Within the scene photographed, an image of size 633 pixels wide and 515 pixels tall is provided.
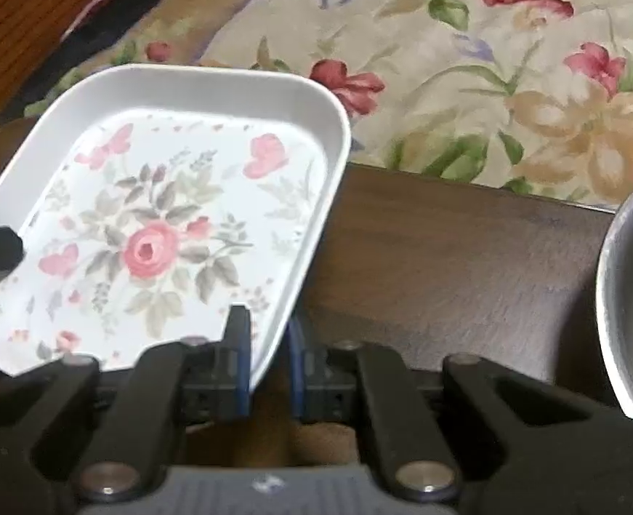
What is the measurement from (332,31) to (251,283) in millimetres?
679

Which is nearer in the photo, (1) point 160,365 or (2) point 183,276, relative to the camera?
(1) point 160,365

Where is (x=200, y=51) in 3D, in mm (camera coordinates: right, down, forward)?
(-174, -310, 759)

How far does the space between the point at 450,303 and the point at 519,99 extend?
0.494 meters

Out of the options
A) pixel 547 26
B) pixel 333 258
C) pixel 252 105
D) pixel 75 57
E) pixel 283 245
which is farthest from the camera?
pixel 75 57

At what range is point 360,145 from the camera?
61.9 centimetres

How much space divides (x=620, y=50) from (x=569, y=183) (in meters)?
0.276

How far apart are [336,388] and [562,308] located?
134 mm

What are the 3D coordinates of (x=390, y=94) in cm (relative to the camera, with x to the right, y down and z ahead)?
(9.6, -20.5, 65.9)

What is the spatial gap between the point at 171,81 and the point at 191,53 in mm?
625

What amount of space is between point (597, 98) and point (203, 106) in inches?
22.87

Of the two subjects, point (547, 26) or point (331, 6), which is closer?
point (547, 26)

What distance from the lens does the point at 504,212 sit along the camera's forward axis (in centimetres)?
22.2

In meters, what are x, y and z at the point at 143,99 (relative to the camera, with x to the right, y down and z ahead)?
(-0.070, -0.063, 0.203)

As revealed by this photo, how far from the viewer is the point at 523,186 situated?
0.542 metres

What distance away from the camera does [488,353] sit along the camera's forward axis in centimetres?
19.1

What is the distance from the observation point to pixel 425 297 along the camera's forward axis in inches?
8.25

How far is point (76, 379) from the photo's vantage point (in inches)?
3.15

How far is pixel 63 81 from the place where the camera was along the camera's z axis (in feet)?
2.315

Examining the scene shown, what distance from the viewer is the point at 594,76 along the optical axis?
61.4 centimetres

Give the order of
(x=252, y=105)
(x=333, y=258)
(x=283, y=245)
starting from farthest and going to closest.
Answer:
(x=333, y=258)
(x=252, y=105)
(x=283, y=245)

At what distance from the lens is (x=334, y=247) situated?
0.231 m

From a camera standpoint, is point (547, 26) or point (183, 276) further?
point (547, 26)
